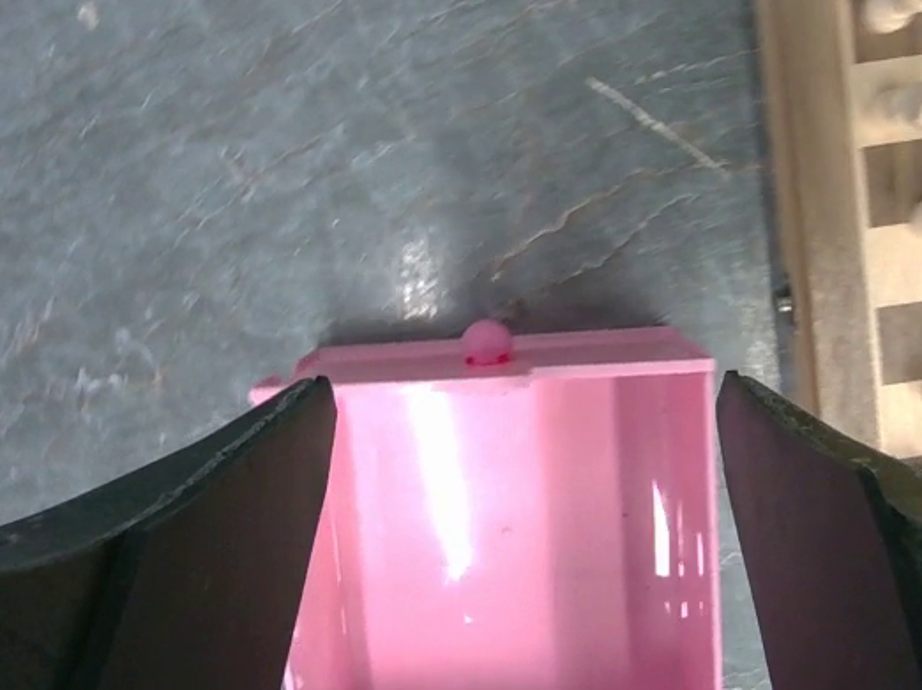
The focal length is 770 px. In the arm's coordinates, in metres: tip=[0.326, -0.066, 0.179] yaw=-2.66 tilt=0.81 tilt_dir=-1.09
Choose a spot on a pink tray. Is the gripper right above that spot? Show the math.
Pink tray: at (509, 602)
Spot straight below the gripper: (530, 315)
Gap right in the picture ≈ -0.009 m
Gap up in the picture ≈ -0.124 m
Picture right, in the arm's axes = (cos(yaw), sin(yaw)) = (cos(-2.66), sin(-2.66)) = (-0.886, -0.463)
Picture up, in the arm's axes = (-sin(yaw), cos(yaw)) = (0.463, -0.886)
Move = gap right * picture right + gap up * picture up = -0.009 * (-0.886, -0.463) + (-0.124) * (0.463, -0.886) = (-0.049, 0.114) m
Goal = tip + move = (0.326, -0.066) + (-0.049, 0.114) = (0.277, 0.048) m
Length of the move = sqrt((-0.049)^2 + 0.114^2) = 0.124 m
Lined up (within 0.02 m)? 0.124 >= 0.02, so no
